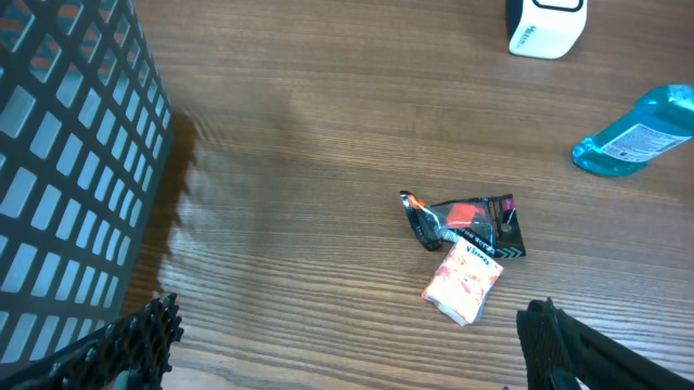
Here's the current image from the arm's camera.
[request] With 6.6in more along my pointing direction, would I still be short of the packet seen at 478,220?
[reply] yep
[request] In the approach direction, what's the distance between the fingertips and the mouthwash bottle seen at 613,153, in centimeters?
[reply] 31.7cm
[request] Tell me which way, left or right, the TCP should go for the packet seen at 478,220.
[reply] right
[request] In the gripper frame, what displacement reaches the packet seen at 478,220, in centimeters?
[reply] right by 14.2cm; down by 12.0cm; forward by 26.2cm
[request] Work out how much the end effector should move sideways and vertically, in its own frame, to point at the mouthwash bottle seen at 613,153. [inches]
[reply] right by 12.2in; down by 2.4in
